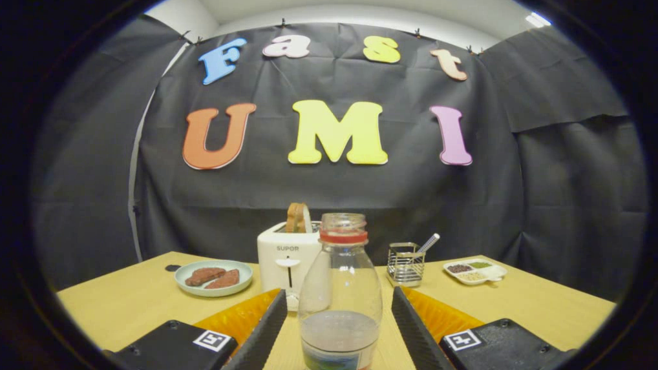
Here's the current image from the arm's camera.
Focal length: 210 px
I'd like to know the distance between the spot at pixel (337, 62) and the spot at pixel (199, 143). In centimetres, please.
70.0 centimetres

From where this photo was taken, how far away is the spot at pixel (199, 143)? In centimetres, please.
71.3 centimetres

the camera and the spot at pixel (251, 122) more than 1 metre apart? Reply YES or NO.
NO

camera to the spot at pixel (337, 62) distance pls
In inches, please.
31.8 inches

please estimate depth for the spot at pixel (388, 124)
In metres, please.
0.743 metres

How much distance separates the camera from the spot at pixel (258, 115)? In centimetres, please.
73.8 centimetres

